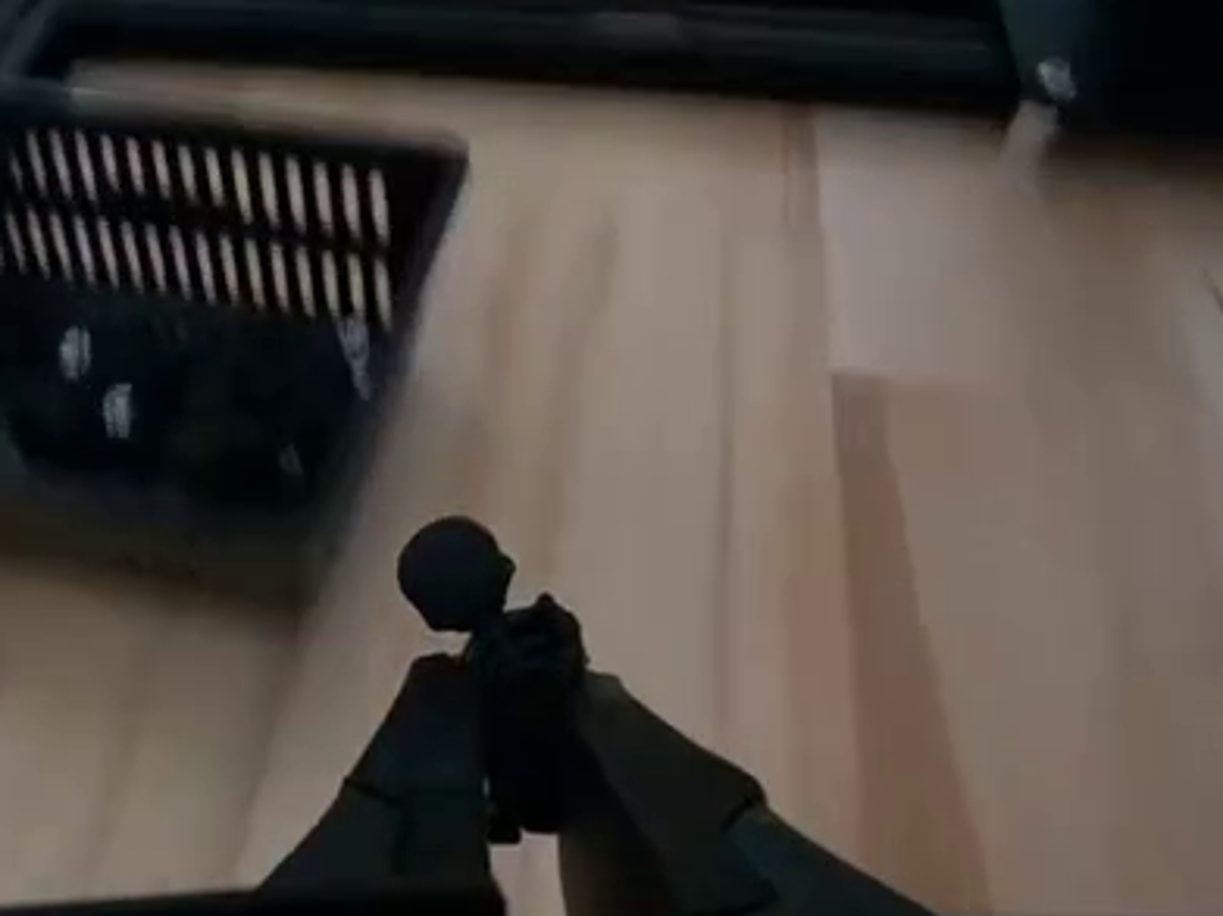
Which side, left or right, should the arm veer to avoid clipping the bin @ <32, 289>? Return JSON.
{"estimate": "right"}
Using clock directions with 12 straight ahead, is the bin @ <32, 289> nearer 3 o'clock or 9 o'clock for someone in front of the camera facing it? Return JSON.
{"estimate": "3 o'clock"}
